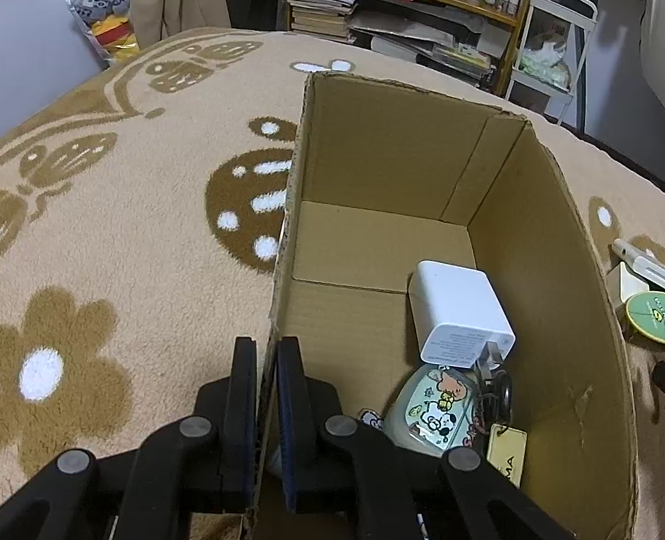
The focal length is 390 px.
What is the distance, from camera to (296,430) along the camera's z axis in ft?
0.266

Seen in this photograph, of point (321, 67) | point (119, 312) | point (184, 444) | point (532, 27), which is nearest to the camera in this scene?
point (184, 444)

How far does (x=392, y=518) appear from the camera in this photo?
5.8 centimetres

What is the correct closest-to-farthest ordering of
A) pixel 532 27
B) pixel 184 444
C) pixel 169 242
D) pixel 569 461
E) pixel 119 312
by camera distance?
pixel 184 444
pixel 569 461
pixel 119 312
pixel 169 242
pixel 532 27

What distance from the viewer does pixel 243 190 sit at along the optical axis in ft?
0.950

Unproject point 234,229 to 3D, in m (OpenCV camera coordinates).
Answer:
(-0.067, -0.028, 0.266)

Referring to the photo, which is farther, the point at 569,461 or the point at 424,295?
the point at 424,295

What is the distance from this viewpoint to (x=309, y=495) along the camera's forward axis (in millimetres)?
69

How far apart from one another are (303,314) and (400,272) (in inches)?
2.90

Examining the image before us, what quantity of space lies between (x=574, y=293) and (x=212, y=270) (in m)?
0.212

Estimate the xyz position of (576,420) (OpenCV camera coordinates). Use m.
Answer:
(0.119, 0.072, 0.152)

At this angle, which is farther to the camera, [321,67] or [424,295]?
[321,67]

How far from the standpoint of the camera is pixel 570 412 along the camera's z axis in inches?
6.22

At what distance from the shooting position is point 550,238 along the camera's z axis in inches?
7.68

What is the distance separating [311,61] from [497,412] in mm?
443

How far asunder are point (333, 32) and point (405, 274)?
1027 mm

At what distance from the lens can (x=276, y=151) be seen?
32.1cm

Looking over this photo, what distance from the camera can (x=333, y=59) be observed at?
1.523ft

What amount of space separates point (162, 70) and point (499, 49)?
0.978 metres

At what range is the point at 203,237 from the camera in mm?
259

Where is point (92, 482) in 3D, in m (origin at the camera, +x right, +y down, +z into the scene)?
(-0.045, 0.043, 0.059)

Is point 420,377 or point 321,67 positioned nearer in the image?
point 420,377

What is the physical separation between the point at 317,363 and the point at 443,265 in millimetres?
96
